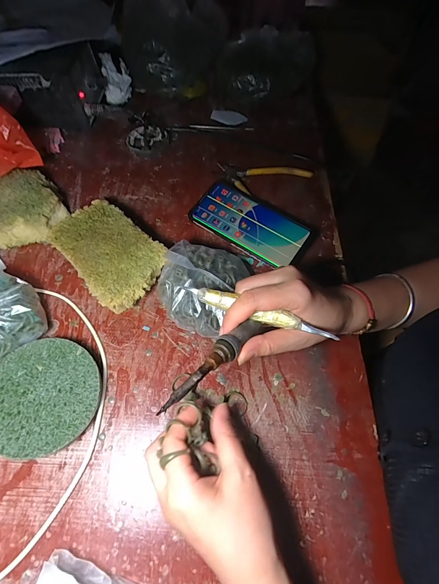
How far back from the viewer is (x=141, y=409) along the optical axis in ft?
1.019

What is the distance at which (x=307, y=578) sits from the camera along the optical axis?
0.251 metres

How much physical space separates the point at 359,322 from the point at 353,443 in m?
0.121

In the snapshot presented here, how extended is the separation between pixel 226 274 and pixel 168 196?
0.188m

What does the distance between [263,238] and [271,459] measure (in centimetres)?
26.2

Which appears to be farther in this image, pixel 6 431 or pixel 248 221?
pixel 248 221

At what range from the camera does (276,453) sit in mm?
294

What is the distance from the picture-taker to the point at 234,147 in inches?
20.44

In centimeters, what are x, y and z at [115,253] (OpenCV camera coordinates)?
(-12.1, -4.5, 35.1)

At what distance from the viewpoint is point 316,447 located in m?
0.298

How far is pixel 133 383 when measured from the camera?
32.2cm

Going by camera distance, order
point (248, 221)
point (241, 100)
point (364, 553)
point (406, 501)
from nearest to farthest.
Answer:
point (406, 501), point (364, 553), point (248, 221), point (241, 100)

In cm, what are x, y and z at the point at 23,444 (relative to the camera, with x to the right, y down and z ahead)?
(-17.7, 13.7, 27.1)

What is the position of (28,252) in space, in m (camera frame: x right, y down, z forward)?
(-0.251, -0.053, 0.397)

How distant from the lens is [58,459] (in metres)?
0.286

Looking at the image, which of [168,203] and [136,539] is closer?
[136,539]

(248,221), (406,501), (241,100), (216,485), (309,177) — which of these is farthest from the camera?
(241,100)

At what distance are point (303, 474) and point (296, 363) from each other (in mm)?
106

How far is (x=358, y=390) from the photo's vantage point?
325 mm

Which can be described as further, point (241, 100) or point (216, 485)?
point (241, 100)

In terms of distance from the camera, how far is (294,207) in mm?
454

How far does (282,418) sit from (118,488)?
0.554ft

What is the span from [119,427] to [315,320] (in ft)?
0.717
